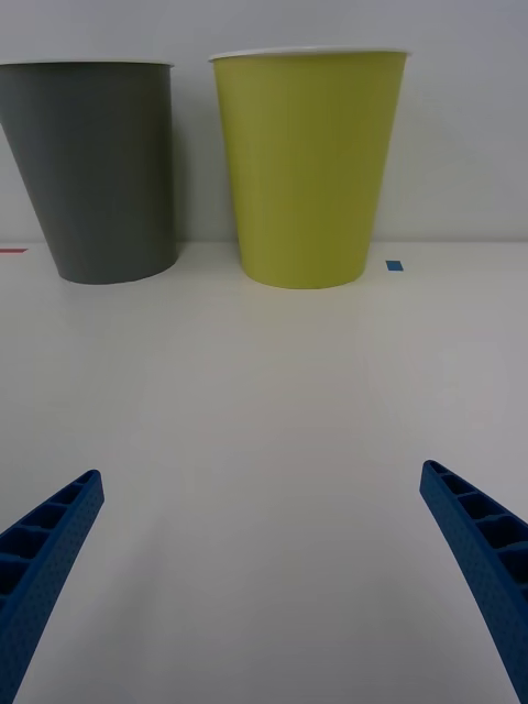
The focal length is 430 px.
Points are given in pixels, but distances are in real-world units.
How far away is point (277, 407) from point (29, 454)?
0.170 m

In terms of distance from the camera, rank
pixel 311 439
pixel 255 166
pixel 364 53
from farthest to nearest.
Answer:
pixel 255 166
pixel 364 53
pixel 311 439

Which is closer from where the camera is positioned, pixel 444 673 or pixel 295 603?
pixel 444 673

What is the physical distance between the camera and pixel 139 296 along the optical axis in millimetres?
493

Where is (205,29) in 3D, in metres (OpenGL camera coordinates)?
(-0.069, 0.389, -0.513)

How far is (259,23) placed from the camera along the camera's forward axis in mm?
506

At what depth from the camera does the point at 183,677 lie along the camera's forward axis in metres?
0.171

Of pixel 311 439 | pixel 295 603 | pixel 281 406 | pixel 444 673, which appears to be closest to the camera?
pixel 444 673

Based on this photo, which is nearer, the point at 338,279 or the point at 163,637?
the point at 163,637

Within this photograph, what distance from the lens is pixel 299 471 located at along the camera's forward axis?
0.262 m

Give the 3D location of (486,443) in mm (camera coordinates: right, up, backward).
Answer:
(145, -59, -278)

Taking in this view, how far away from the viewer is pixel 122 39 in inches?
20.66

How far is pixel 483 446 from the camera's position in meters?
0.277

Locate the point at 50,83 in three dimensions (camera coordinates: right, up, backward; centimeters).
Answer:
(-19.7, 25.1, -39.6)

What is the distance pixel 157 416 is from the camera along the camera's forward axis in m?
0.311

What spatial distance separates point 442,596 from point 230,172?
439mm

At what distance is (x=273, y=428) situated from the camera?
0.972 feet

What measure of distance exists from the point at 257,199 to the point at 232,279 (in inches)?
4.26

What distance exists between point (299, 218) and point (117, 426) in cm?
27.9

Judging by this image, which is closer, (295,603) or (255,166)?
(295,603)

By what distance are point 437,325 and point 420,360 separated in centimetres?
7.0

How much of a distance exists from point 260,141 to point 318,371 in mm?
233

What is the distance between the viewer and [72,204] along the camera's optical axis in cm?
47.0
